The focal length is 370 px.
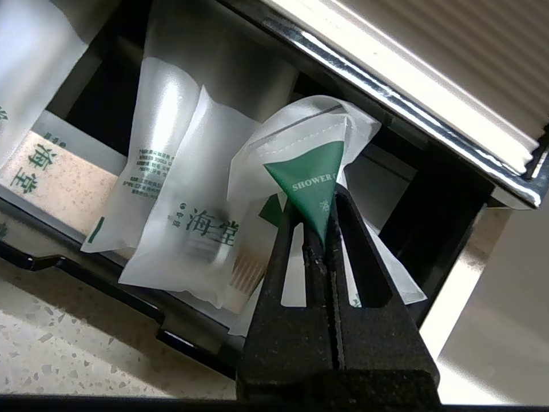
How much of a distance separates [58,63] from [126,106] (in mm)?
27

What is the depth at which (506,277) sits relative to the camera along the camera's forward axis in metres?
0.33

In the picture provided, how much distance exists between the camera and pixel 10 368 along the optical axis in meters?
0.16

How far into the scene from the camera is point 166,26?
13.8cm

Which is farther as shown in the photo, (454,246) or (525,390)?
(525,390)

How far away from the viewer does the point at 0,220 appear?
0.13 metres

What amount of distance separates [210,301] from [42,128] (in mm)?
94

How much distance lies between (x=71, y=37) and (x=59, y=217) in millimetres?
69

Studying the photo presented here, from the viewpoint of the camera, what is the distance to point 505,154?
0.12m

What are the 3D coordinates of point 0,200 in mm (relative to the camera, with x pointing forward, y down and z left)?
(145, -2, 104)

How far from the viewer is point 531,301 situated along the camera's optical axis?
1.109 feet

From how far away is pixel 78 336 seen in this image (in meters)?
0.17

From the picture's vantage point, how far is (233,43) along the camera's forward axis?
0.455 feet

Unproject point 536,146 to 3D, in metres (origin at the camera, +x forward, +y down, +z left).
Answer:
(0.120, -0.020, -0.087)

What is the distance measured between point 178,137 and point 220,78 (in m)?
0.03

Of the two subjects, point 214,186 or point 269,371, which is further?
point 214,186

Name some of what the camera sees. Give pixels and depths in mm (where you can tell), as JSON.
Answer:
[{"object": "box", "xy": [436, 74], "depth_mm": 114}, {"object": "shower-cap packet", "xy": [315, 171]}]

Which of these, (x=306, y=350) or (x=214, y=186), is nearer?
(x=306, y=350)
